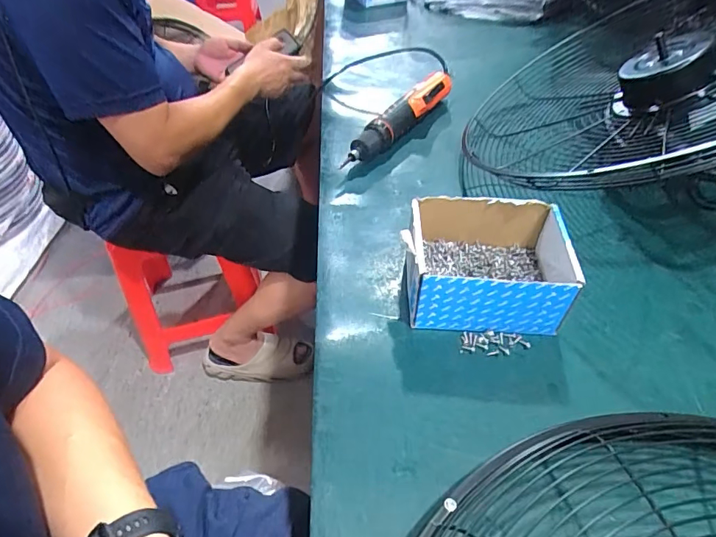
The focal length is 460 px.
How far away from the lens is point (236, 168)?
93.9cm

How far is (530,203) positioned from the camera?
0.439m

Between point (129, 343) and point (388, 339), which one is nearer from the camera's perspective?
point (388, 339)

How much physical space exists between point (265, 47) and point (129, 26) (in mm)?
276

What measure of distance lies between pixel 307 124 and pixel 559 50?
1.784 ft

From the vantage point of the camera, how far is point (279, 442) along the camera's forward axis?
44.45 inches

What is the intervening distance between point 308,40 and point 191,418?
3.405ft

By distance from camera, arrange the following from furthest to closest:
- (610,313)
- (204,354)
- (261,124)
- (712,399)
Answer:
1. (204,354)
2. (261,124)
3. (610,313)
4. (712,399)

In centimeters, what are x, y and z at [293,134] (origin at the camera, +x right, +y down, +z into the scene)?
(-15.5, -32.1, 109.5)

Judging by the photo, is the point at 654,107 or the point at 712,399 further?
the point at 654,107

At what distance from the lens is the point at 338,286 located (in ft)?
1.522

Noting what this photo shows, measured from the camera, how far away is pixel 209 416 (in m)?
1.123

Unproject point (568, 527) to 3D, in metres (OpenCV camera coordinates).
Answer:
(0.139, 0.172, 0.314)

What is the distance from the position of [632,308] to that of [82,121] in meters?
0.750

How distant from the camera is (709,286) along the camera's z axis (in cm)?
45.8

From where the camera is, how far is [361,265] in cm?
48.7

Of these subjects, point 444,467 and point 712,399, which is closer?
point 444,467

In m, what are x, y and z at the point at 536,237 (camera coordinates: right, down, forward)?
(0.174, -0.030, 0.464)

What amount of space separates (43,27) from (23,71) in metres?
0.068

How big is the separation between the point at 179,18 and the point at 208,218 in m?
1.040

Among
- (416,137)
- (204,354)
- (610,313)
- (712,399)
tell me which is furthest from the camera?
(204,354)

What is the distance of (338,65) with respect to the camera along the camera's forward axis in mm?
745

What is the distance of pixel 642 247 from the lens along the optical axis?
49.4cm
